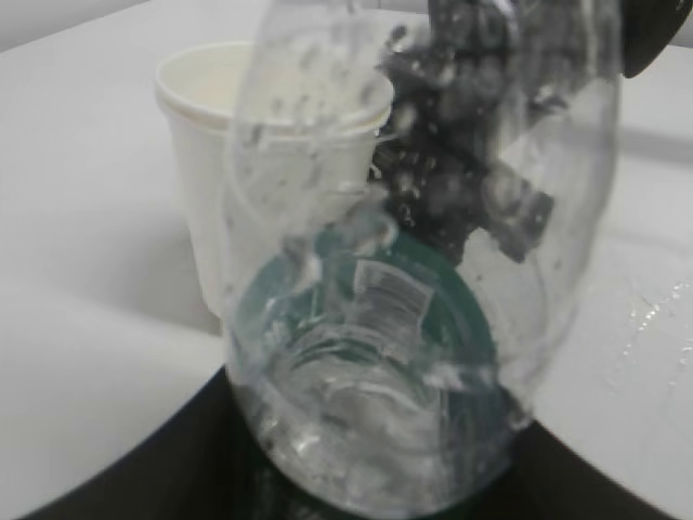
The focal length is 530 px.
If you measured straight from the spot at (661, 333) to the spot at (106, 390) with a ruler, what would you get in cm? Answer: The distance is about 20.9 centimetres.
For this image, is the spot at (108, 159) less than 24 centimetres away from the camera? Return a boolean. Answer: False
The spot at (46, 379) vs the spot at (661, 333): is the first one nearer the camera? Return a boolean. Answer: True
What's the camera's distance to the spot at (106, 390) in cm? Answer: 18.0 centimetres or so.
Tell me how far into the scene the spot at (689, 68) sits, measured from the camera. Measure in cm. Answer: 50.8 centimetres or so.
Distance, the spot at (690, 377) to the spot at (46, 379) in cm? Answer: 22.8 centimetres or so.
